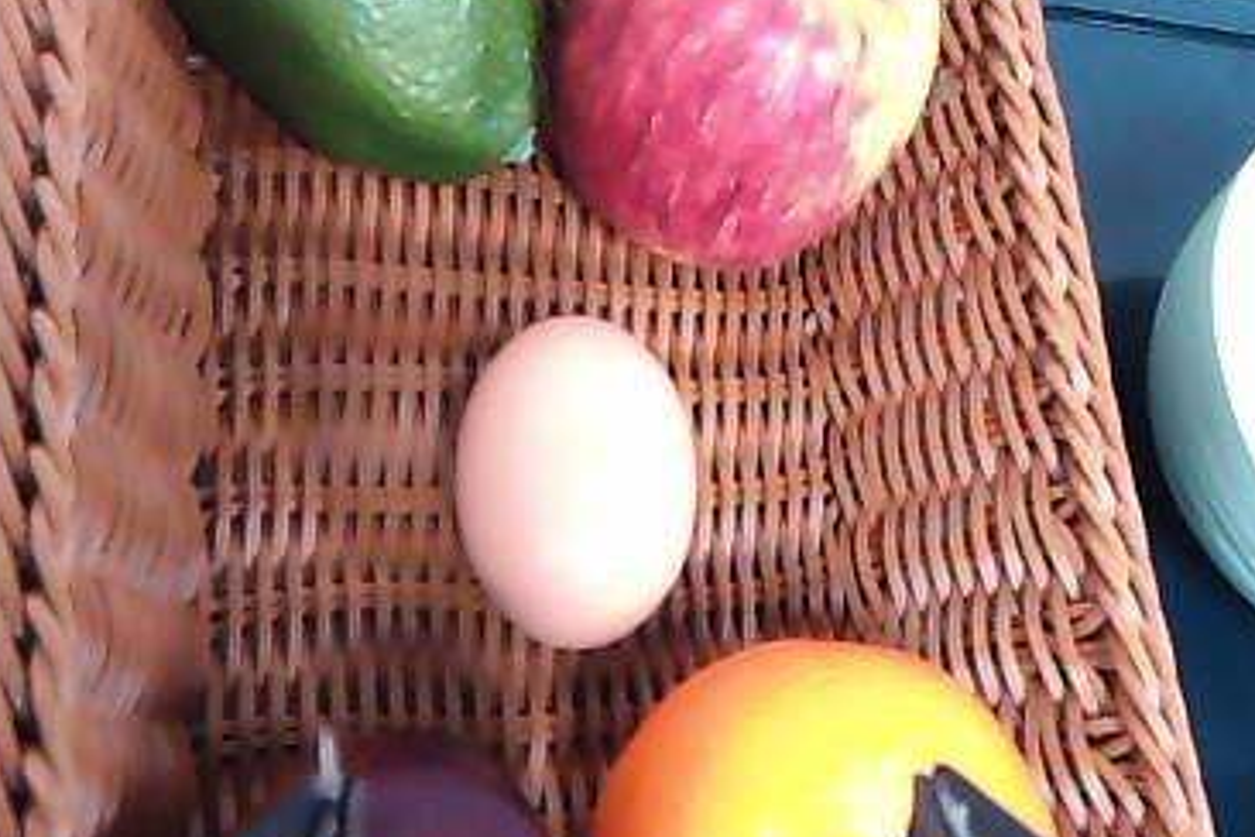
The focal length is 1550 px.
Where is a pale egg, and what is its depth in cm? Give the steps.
Location: (574, 447)
Opposite edges: (576, 317), (576, 646)
Size in pixels = 646 − 317 = 329 px
Real size ≈ 5.9 cm
Depth = focal length × real size ÷ size in pixels = 1550 × 5.9 ÷ 329 = 27.8 cm
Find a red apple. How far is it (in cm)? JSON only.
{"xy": [756, 18], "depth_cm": 27.1}
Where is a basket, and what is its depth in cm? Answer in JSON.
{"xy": [238, 324], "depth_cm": 29.5}
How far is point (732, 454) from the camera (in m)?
0.325
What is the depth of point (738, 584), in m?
0.316
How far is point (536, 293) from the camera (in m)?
0.322
